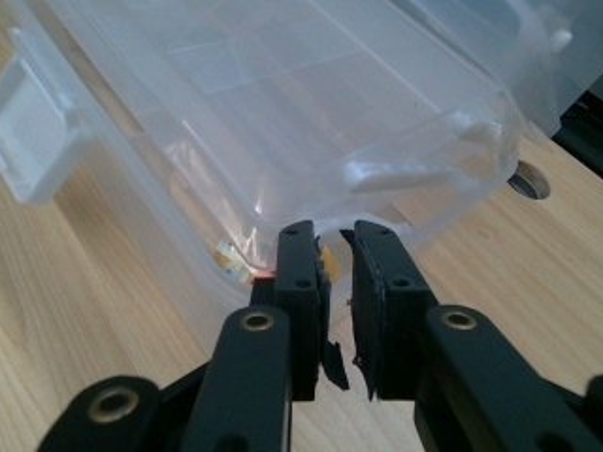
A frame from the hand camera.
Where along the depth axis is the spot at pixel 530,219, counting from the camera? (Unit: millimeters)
346 mm
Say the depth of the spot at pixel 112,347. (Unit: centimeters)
21.2 cm
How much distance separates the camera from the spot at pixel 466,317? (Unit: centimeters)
7.1 cm
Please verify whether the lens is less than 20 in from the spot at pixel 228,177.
Yes
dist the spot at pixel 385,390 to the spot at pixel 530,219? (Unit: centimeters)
32.4 cm
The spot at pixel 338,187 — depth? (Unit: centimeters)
20.0 cm
